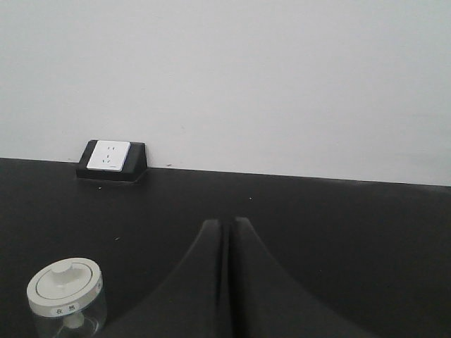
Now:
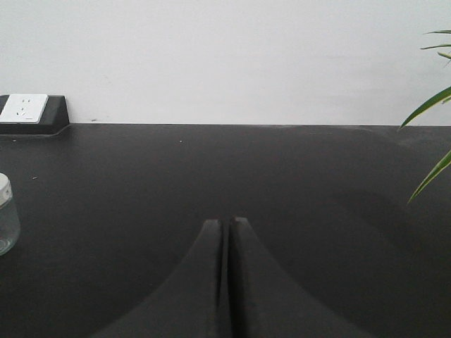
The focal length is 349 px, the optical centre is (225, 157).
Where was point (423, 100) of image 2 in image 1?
out of view
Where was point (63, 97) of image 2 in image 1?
[143, 144]
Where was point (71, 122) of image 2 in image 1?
[149, 166]
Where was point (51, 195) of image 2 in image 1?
[132, 262]
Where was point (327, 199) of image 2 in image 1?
[408, 297]
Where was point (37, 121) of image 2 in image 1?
[120, 169]
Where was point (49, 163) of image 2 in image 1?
[130, 220]
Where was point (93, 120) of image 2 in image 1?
[168, 165]
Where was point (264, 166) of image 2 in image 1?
[337, 240]
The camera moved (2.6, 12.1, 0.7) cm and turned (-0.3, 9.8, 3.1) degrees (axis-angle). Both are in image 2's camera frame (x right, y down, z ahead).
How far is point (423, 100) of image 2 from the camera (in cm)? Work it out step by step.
Match in image 1: out of view, so can't triangulate
Depth by eye ≈ 88.7 cm
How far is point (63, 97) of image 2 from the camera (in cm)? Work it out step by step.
Match in image 1: (143, 144)
Lens distortion: small
Corrected for the turn = (143, 144) rotated by (0.3, -9.8, -3.1) degrees = (76, 148)
Parallax in y = 148 − 97 = 51 px
Pixels from centre = 148 − 157 = -9 px
Depth = (focal length × move down − pixels from centre × move ahead) / parallax = (349 × 12.1 − (-9) × 0.7) / 51 = (4222.9 − (-6.3)) / 51 = 4229.2 / 51 = 82.9 cm
